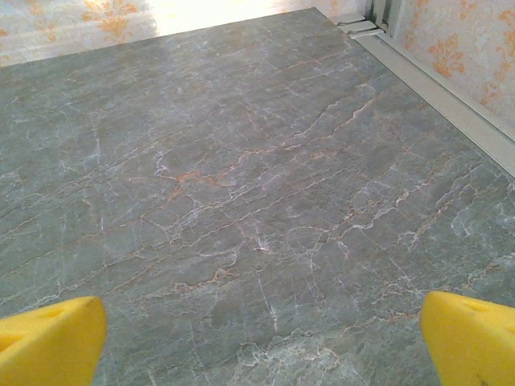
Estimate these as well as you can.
In this camera frame, the fingers aim at the pale rail at (x=438, y=88) once they move up.
I need to move sideways to line up with the pale rail at (x=438, y=88), and the move is 17.1 cm to the right.
